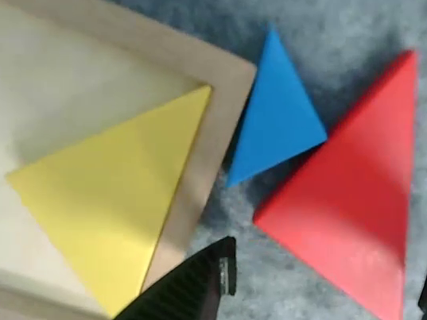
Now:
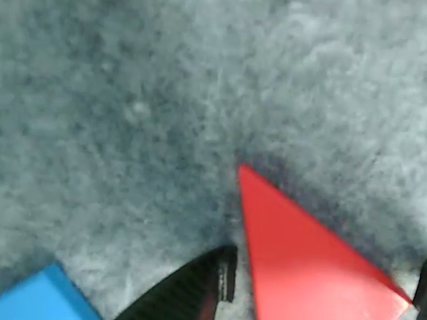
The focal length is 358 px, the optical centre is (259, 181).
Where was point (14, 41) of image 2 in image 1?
out of view
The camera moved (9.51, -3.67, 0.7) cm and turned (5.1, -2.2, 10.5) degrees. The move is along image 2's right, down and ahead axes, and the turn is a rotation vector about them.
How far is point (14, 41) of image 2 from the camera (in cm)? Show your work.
Match in image 1: out of view, so can't triangulate
Depth by eye: about 9.3 cm
